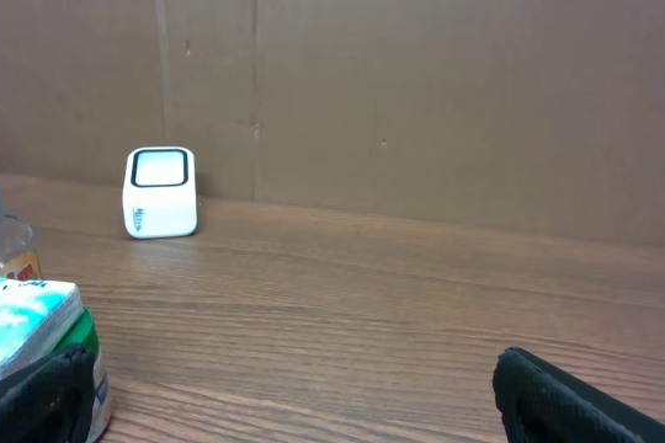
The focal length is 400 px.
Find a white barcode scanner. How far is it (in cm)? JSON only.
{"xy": [158, 192], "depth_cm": 50.7}
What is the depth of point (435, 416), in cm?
29.8
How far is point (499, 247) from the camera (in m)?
0.547
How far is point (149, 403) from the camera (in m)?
0.296
